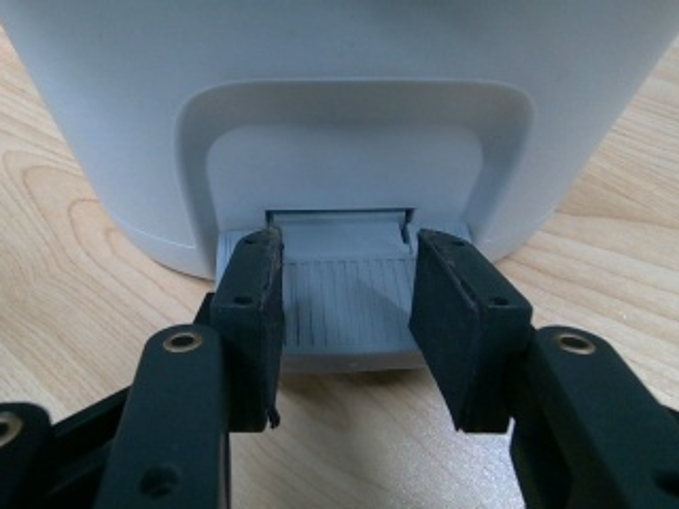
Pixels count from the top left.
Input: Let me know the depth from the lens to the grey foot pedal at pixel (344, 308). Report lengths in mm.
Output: 100
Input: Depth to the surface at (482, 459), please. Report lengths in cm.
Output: 11.9
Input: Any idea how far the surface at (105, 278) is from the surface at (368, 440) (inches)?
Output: 3.7
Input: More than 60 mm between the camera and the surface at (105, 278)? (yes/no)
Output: Yes.
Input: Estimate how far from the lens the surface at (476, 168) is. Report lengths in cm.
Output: 11.6
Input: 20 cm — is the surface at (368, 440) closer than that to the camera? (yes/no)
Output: Yes.
